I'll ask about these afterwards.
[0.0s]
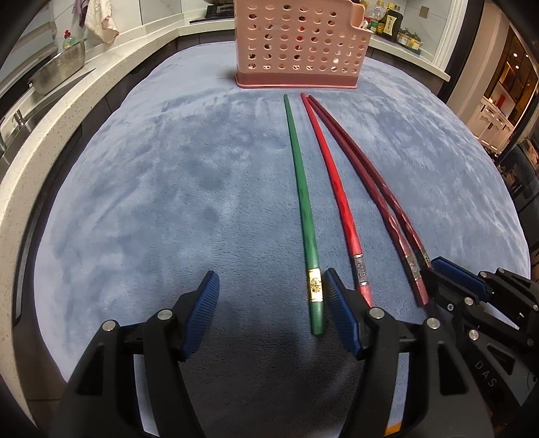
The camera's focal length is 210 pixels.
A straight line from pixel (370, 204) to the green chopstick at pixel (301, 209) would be 5.6 centimetres long.
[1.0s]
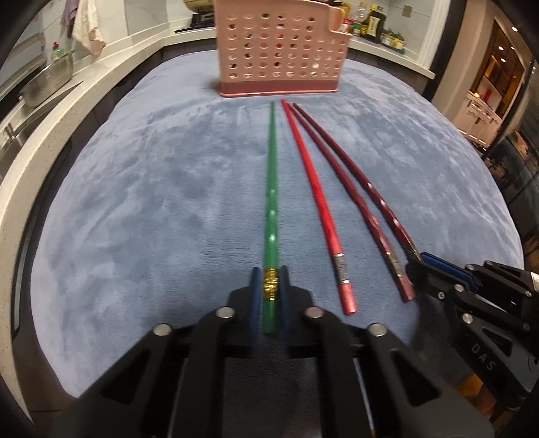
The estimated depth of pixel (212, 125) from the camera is 19.5 centimetres.
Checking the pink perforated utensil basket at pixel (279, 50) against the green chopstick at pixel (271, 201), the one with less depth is the green chopstick.
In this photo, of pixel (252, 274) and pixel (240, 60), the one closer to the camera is pixel (252, 274).
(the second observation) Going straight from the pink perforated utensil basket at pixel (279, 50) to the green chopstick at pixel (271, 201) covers 20.4 centimetres.
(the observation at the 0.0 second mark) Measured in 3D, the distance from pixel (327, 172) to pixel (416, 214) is 8.6 centimetres.
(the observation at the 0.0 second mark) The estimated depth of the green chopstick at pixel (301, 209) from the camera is 14.0 centimetres.
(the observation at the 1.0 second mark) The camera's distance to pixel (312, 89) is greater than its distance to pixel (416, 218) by 10.9 centimetres.
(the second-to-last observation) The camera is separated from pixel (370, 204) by 14.6 centimetres.
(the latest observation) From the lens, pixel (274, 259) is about 12.8 centimetres away.
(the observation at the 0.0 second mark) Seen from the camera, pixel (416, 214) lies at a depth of 14.4 centimetres.
